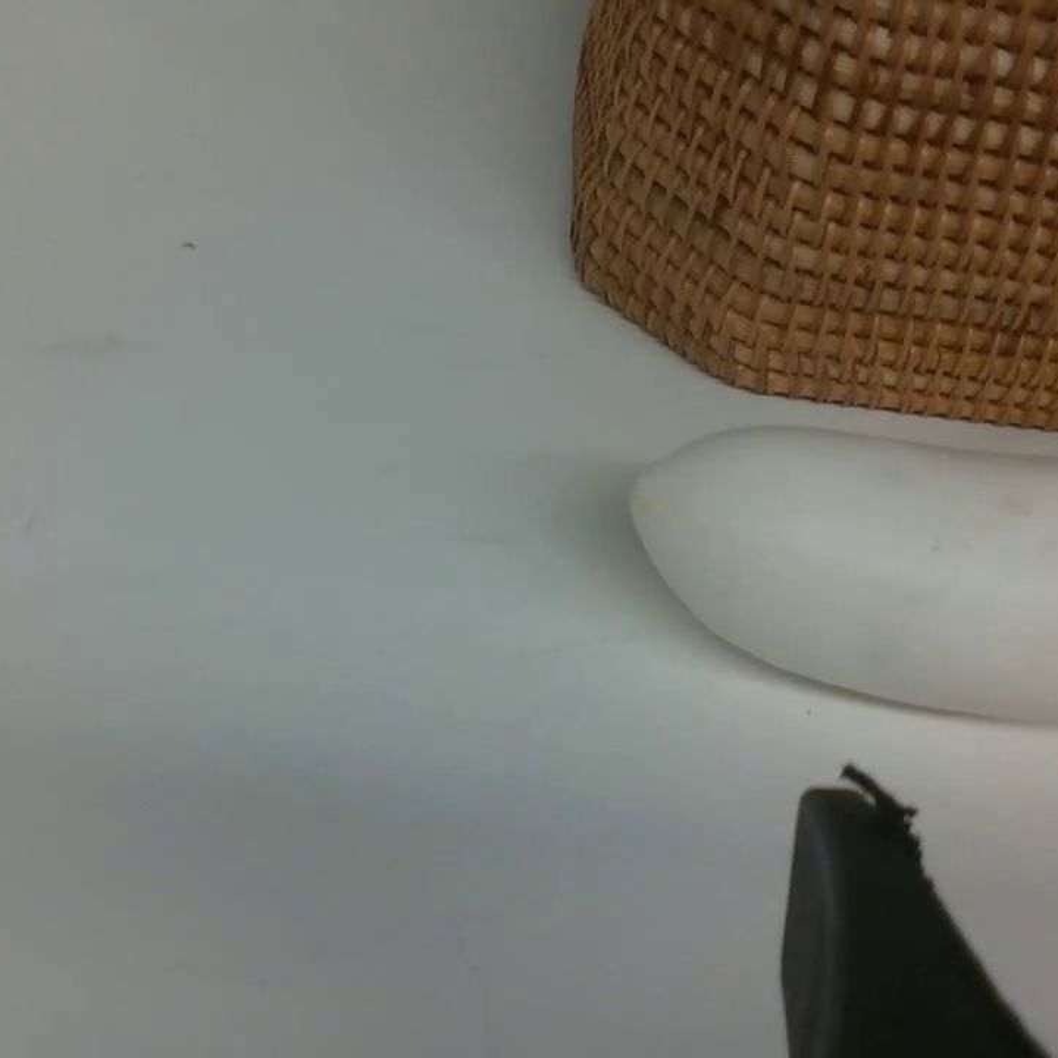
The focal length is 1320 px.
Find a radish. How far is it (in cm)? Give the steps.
Pixel: (992, 585)
Opposite edges: (946, 708), (975, 453)
Size in pixels = √((975 − 946)² + (708 − 453)²) = 257 px
True size ≈ 5.0 cm
Distance = focal length × true size / size in pixels = 1320 × 5.0 / 257 = 25.7 cm
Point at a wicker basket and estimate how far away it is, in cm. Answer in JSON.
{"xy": [1032, 210], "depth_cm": 30.0}
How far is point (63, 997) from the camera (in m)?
0.206
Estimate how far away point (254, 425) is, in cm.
30.3
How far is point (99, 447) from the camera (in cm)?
29.1
